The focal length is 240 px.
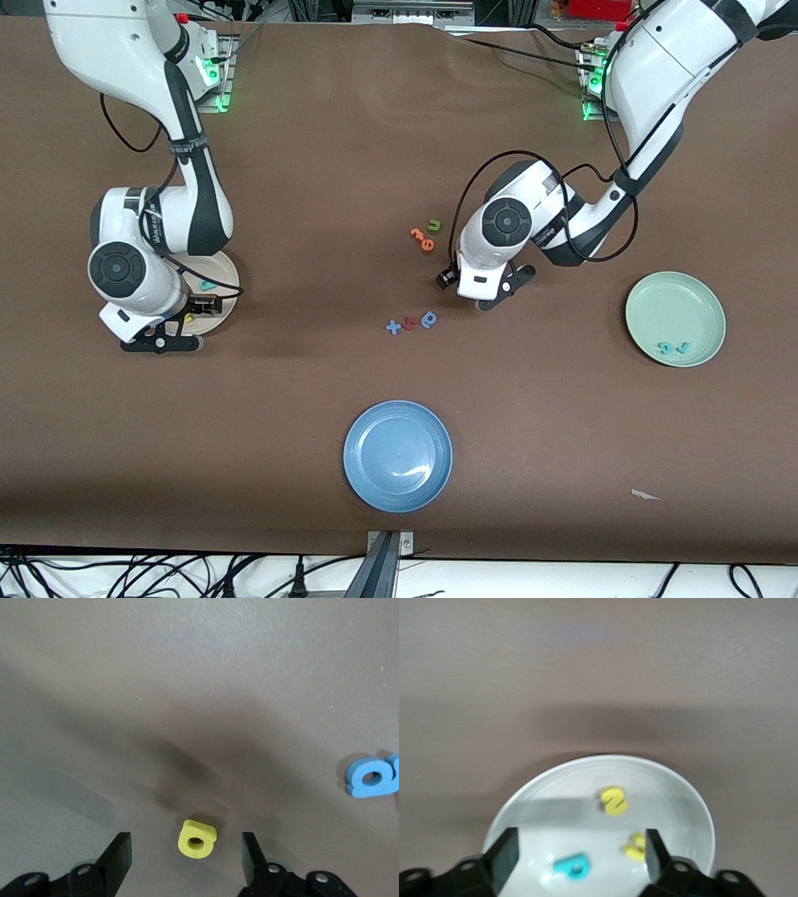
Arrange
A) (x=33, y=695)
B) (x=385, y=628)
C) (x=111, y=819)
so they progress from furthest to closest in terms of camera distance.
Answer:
(x=111, y=819)
(x=33, y=695)
(x=385, y=628)

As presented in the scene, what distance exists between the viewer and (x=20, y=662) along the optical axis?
5.58 inches

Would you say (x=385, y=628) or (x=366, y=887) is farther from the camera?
(x=366, y=887)

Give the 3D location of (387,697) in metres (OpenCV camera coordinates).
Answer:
(0.105, -0.030, 0.135)

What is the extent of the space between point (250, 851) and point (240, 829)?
1.49 inches

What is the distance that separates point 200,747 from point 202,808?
4.3 cm

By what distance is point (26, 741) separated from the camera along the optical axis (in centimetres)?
15.7

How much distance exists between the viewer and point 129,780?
16.1 cm

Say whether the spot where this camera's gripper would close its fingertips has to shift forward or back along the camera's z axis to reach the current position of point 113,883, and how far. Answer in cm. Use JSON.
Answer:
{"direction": "back", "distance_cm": 3.8}

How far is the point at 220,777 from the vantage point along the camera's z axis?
15.5 cm

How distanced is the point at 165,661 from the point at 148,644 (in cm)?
1.3

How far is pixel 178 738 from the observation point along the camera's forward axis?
150 millimetres

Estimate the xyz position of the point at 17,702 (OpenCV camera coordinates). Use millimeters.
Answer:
(-115, -30, 149)

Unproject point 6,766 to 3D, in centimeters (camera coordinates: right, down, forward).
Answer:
(-13.3, 1.1, 16.3)

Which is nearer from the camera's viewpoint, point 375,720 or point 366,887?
point 375,720

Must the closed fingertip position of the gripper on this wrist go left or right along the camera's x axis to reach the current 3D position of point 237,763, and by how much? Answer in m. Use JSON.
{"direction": "right", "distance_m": 0.033}

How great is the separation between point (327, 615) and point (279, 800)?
10.9cm

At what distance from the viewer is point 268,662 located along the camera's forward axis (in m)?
0.13

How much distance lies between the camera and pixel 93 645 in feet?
0.45

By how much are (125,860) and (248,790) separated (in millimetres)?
87

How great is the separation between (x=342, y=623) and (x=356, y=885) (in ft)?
0.58

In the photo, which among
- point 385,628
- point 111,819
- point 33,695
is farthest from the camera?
point 111,819

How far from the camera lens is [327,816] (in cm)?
15.9

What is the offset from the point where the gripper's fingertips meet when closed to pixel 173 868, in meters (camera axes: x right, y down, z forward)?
(-0.011, 0.027, 0.017)

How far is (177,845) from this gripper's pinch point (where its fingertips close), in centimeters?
1.4

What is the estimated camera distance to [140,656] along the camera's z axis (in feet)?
0.45
